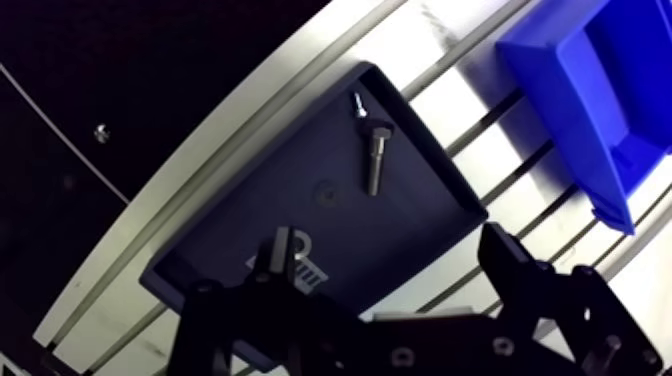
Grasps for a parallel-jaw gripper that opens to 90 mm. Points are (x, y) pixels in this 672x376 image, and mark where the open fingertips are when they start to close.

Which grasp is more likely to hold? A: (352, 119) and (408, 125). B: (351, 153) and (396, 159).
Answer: B

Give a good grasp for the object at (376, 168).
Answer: [[346, 151], [400, 160]]

